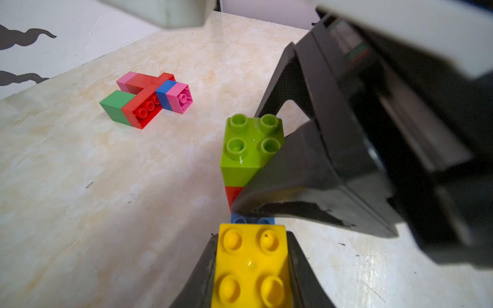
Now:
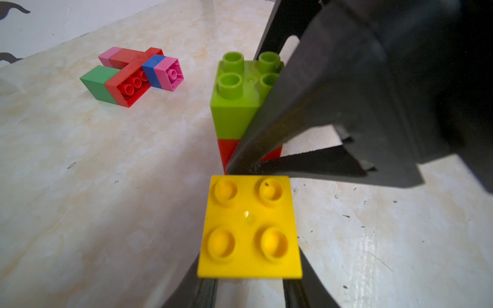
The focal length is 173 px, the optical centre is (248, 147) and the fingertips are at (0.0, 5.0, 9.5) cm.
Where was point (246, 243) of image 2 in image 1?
[249, 289]
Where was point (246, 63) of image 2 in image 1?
[250, 122]
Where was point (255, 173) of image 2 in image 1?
[257, 215]
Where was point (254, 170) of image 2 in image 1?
[256, 210]
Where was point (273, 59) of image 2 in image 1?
[273, 122]
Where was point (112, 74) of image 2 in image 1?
[128, 99]
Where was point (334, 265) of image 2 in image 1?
[328, 292]
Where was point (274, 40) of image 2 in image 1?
[275, 100]
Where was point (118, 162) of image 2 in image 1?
[131, 182]
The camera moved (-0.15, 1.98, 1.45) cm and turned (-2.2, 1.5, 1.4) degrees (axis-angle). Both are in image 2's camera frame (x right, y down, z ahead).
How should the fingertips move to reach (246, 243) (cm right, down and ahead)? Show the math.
Same point in image 1: (249, 289)
Lens distortion: small, but non-square pixels can throw off triangulation
Depth by eye ≈ 6.0 cm
Right of the camera ≈ -0.1 cm
Down from the camera ≈ 3.1 cm
Offset = (right, down, depth) - fingertips = (-0.1, 3.1, 6.0) - (0.0, 5.0, 9.5) = (-0.1, -1.9, -3.5) cm
Would the fingertips close on that exact spot? no
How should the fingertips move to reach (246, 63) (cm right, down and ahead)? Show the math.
Same point in image 1: (250, 122)
Lens distortion: small
Without the rotation = (250, 122) rotated by (2.2, -1.5, -1.4) degrees = (245, 115)
Disparity in y = 115 - 63 = 52 px
Pixels from centre = 115 - 147 = -32 px
Depth = (focal length · move down - pixels from centre · move ahead) / disparity = (173 · 1.98 - (-32) · 1.45) / 52 = (342.54 - (-46.4)) / 52 = 388.94 / 52 = 7.5 cm
Right of the camera ≈ -0.1 cm
Down from the camera ≈ -3.4 cm
Offset = (right, down, depth) - fingertips = (-0.1, -3.4, 7.5) - (0.0, 5.0, 9.5) = (-0.1, -8.4, -2.0) cm
Would the fingertips close on that exact spot? no
